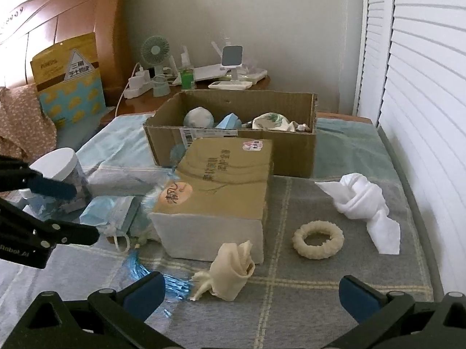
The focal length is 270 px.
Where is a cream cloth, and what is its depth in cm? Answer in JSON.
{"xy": [232, 273], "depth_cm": 19.4}
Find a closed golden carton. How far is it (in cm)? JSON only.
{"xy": [219, 200], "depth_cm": 22.0}
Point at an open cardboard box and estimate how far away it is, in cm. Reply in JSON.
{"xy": [286, 151], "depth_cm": 31.3}
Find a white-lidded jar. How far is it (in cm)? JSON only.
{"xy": [65, 171], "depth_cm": 27.1}
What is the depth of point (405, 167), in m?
0.356
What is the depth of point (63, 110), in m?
0.704
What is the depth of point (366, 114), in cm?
76.1
